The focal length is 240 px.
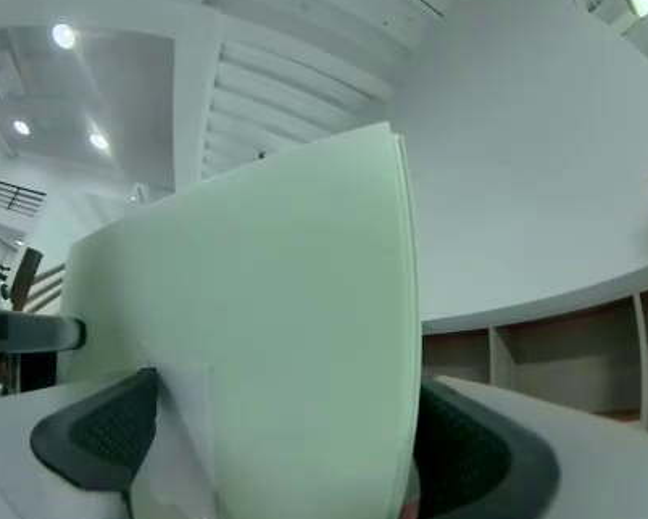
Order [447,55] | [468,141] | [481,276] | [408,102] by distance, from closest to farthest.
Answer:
[481,276]
[468,141]
[447,55]
[408,102]

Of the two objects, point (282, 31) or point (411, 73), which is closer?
point (282, 31)

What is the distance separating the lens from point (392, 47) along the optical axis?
1.268m

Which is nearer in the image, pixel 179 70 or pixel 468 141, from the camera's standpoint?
pixel 468 141

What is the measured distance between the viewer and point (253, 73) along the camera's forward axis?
1436 mm

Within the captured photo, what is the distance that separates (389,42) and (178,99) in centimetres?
150.7

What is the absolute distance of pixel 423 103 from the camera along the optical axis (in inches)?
43.98

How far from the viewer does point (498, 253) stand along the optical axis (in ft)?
2.241

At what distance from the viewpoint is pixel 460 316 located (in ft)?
2.418

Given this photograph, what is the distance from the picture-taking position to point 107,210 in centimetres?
301.7

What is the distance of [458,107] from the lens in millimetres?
907

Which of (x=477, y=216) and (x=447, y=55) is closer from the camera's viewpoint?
(x=477, y=216)

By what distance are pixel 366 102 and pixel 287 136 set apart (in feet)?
2.417

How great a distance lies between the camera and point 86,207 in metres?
2.645

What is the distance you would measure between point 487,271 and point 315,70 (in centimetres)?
162.7

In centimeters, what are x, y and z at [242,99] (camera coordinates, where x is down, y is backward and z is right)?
(-128.6, -163.4, -61.0)

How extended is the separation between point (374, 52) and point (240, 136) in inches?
52.08

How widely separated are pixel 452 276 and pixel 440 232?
0.586ft

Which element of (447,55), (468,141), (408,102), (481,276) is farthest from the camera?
(408,102)

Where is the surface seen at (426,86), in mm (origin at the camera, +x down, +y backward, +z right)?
(-906, -1113, 581)

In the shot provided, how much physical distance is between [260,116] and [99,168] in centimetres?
334.6

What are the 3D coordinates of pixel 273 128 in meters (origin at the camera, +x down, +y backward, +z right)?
(-1.145, -1.911, -0.413)

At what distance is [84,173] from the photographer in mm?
2613
